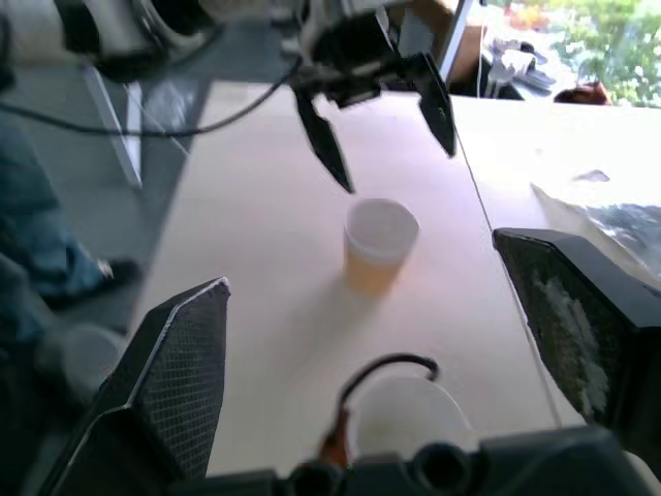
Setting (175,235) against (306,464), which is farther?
(175,235)

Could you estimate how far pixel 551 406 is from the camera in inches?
14.43

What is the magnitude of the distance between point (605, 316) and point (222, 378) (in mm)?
76

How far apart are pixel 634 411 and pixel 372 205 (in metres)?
0.359

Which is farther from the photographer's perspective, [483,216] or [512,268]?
[483,216]

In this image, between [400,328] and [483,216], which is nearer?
[400,328]

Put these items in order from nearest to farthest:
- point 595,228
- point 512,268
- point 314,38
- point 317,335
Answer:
point 512,268, point 314,38, point 317,335, point 595,228

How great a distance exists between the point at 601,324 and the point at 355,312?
343 millimetres

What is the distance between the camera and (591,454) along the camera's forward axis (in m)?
0.046

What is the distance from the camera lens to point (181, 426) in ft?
0.231

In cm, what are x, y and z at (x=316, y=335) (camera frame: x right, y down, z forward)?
(-0.8, 8.2, 38.2)

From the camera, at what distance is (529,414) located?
1.169 ft

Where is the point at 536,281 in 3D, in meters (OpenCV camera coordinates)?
(0.044, 0.007, 0.084)

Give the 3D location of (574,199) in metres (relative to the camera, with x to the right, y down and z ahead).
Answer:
(0.347, -0.066, 0.562)

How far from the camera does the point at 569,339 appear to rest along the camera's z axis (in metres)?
0.073

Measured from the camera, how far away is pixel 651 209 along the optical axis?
0.558 meters

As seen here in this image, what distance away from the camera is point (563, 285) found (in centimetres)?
7.4

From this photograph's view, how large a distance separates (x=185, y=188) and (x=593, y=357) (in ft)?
1.547

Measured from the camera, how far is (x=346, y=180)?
298 millimetres

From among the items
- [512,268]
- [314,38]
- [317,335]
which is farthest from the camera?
[317,335]

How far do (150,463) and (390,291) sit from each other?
373mm

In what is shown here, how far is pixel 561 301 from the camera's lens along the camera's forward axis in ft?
0.246

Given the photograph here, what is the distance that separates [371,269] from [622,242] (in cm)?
34.2
